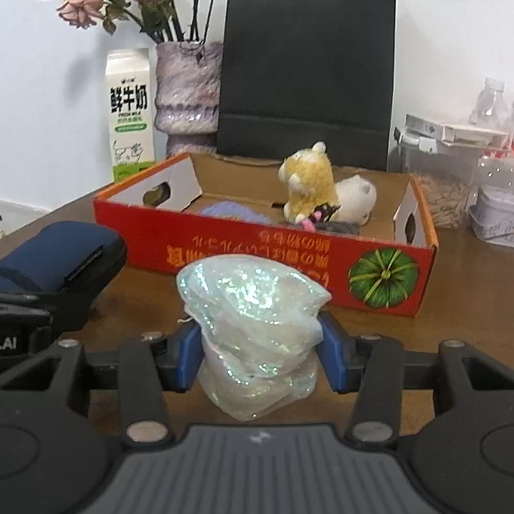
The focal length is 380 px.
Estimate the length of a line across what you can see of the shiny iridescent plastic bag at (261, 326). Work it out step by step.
Real size ≈ 5.6 cm
Endpoints: (245, 254), (281, 408)
Apparent size = √((281 - 245)² + (408 - 254)²) = 158 px
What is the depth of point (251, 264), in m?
0.133
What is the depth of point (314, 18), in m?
0.461
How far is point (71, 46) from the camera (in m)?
0.721
